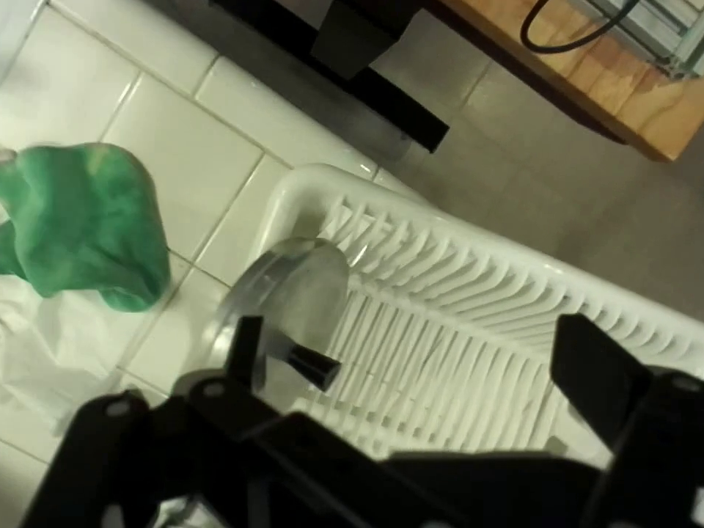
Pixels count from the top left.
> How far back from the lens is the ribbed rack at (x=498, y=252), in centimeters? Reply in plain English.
The ribbed rack at (x=498, y=252) lies at roughly 35.4 cm from the camera.
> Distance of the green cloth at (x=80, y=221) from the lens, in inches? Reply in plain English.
Along the camera's viewing axis, the green cloth at (x=80, y=221) is 15.8 in out.
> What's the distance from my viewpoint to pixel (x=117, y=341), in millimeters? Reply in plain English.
The distance between the lens and pixel (x=117, y=341) is 446 mm.
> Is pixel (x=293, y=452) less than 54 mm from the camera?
No
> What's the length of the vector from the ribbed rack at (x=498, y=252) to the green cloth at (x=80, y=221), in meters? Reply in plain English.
From the ribbed rack at (x=498, y=252) to the green cloth at (x=80, y=221) it is 0.309 m.
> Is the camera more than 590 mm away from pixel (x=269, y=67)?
Yes
